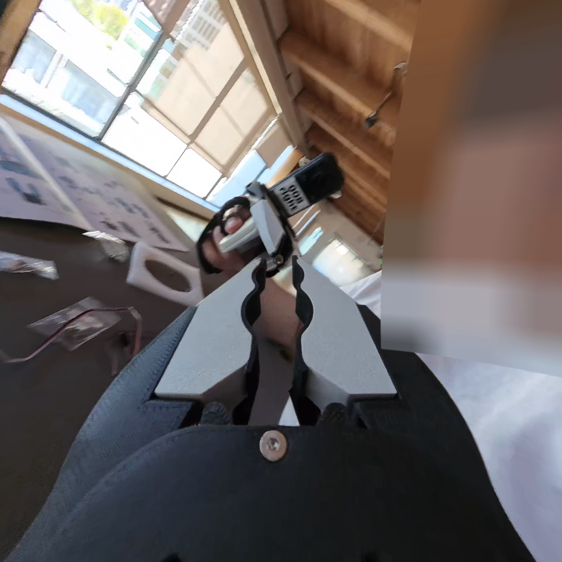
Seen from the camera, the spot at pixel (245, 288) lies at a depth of 11 centimeters.
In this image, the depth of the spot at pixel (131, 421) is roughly 6 centimeters.
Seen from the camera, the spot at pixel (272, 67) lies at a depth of 381 centimeters.
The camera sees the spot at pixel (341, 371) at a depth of 7 centimeters.
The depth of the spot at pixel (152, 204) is 63 centimeters.
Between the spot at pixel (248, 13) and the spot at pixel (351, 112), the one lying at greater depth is the spot at pixel (351, 112).
